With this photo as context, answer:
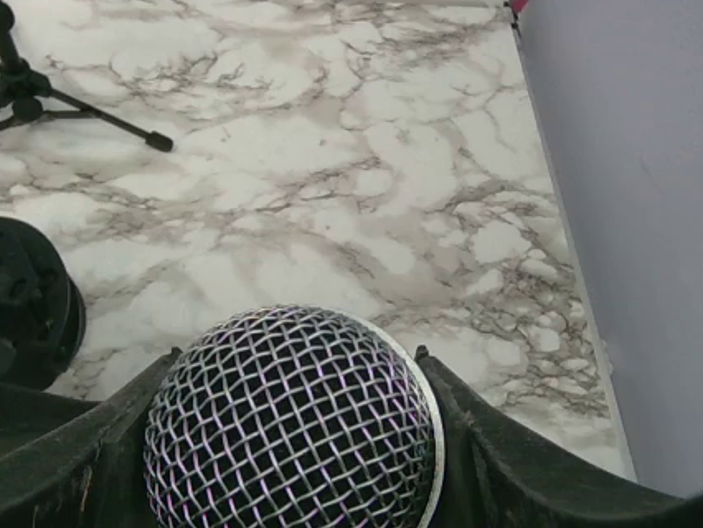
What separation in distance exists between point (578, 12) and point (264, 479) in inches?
26.25

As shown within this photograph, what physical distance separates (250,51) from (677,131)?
0.380 meters

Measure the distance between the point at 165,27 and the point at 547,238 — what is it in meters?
0.407

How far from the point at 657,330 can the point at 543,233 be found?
0.130m

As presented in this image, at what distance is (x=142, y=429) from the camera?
10.8 cm

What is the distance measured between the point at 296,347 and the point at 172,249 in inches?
17.23

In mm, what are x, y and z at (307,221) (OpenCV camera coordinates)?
(-38, -36, 562)

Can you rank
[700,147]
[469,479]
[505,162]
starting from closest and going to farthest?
1. [469,479]
2. [700,147]
3. [505,162]

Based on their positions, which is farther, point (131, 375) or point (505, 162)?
point (505, 162)

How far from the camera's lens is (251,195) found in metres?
0.559

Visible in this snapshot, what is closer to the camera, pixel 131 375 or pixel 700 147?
pixel 131 375

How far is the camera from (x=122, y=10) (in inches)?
23.62

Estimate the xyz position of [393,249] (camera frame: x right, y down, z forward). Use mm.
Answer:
(37, -12, 570)

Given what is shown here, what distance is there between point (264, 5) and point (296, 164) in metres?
0.178

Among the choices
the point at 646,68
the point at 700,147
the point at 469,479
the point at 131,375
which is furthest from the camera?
the point at 646,68

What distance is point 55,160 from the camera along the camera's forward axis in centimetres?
53.0

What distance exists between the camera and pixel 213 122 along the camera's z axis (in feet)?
1.892

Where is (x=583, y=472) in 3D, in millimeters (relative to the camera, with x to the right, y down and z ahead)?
(29, 26, 81)

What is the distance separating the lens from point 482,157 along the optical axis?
0.629 metres

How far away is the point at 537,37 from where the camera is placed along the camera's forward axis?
72.2 centimetres

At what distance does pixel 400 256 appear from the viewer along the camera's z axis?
1.869ft

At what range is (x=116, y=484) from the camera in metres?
0.093

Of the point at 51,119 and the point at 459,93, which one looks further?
the point at 459,93
